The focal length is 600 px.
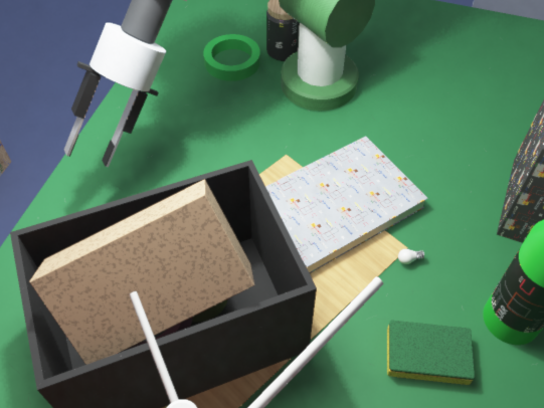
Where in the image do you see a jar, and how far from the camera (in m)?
(281,32), 1.083 m

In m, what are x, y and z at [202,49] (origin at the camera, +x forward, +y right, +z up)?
(1.162, -0.134, 0.298)

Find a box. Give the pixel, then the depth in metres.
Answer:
[147, 259], 0.614 metres

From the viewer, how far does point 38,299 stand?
2.295 feet

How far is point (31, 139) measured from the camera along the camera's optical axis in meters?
2.116

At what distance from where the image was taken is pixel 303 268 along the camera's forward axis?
0.672m

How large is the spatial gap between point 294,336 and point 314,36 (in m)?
0.493

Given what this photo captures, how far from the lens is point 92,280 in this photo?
613 millimetres

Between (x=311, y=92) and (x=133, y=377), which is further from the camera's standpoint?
(x=311, y=92)

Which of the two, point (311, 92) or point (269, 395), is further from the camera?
point (311, 92)

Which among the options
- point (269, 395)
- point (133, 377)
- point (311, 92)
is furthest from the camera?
point (311, 92)

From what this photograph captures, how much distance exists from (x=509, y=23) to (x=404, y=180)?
1.675 feet

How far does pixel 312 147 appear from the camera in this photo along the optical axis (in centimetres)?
101.2

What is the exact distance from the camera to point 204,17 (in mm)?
1222

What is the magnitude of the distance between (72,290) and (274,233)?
0.810 feet

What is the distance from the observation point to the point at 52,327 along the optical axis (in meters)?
0.732

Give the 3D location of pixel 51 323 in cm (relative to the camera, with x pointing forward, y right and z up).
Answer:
(73.4, -26.7, -14.5)

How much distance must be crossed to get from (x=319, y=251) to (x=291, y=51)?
17.38 inches

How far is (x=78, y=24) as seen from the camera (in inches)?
98.43
